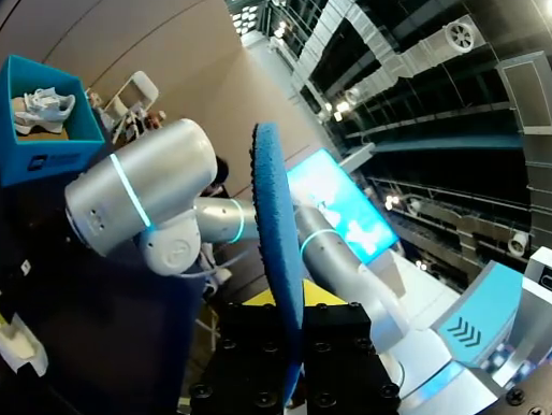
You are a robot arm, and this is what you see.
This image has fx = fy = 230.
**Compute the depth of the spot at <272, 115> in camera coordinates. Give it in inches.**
Maybe 86.8 inches.

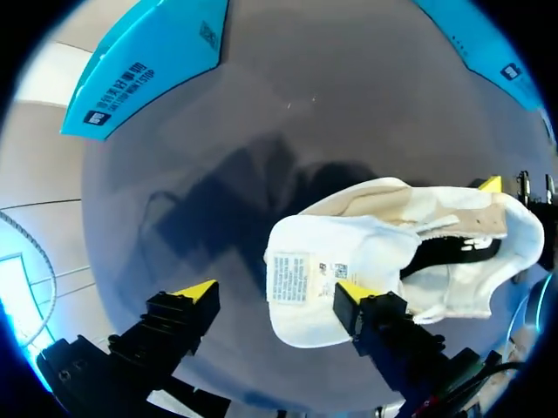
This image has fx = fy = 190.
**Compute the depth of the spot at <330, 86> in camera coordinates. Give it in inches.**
Maybe 6.4 inches.

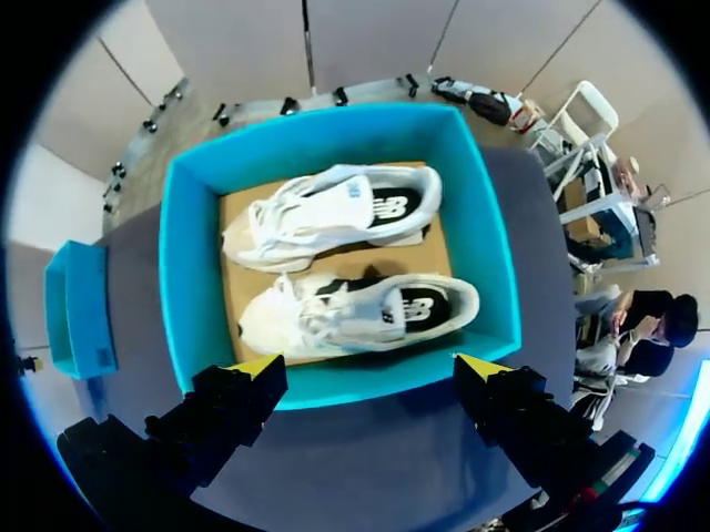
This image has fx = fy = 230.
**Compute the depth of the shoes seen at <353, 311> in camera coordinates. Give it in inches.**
Maybe 9.3 inches.

